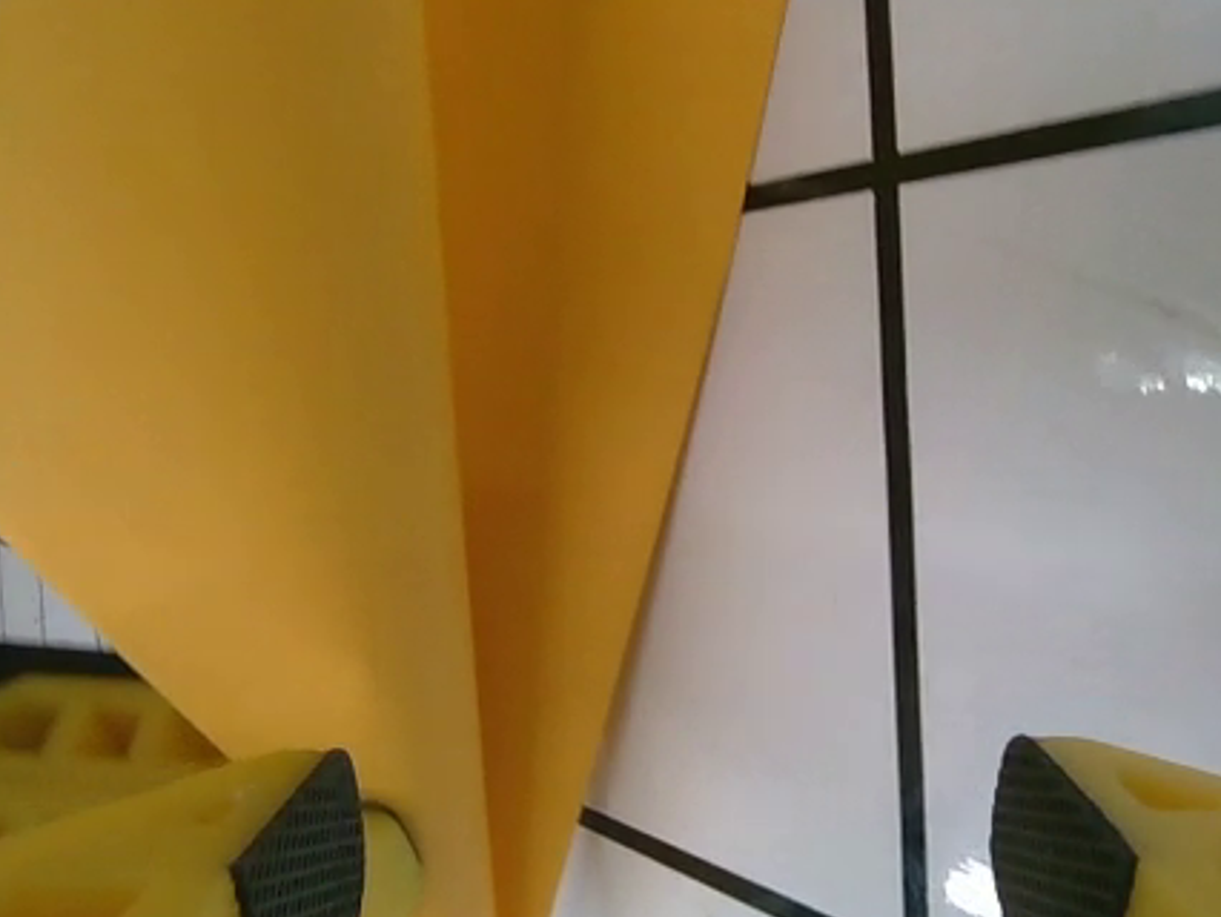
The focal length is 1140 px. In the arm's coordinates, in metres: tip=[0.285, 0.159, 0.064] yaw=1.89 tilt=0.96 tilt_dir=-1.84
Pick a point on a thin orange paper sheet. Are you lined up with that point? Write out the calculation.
Thin orange paper sheet: pixel (371, 130)
Where the gripper would land if lowered straight down: (1038, 690)
Error right in the image ≈ -0.035 m
Error up in the image ≈ 0.061 m
Image right, in the arm's axes = (cos(yaw), sin(yaw)) = (cos(1.89), sin(1.89)) = (-0.314, 0.949)
Image up, in the arm's axes = (-sin(yaw), cos(yaw)) = (-0.949, -0.314)
Move = error right × image right + error up × image up = -0.035 × (-0.314, 0.949) + 0.061 × (-0.949, -0.314) = (-0.047, -0.052) m
Target = tip + move = (0.285, 0.159) + (-0.047, -0.052) = (0.238, 0.107) m
Distance to move = √((-0.047)² + (-0.052)²) = 0.070 m
Lined up (within 0.02 m)? 0.070 ≥ 0.02, so no
